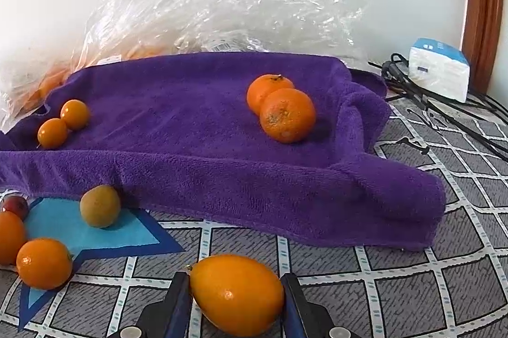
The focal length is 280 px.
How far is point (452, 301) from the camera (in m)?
0.110
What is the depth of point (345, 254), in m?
0.143
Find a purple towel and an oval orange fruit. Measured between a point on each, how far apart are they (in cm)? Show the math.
Purple towel: pixel (172, 133), depth: about 23.3 cm
Oval orange fruit: pixel (235, 290), depth: about 10.0 cm
Gap in the image plane: about 10.9 cm
Depth gap = 23.3 - 10.0 = 13.3 cm
Total distance = sqrt(gap in the image plane^2 + depth gap^2) = sqrt(10.9^2 + 13.3^2) = 17.2 cm
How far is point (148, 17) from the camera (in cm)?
34.7
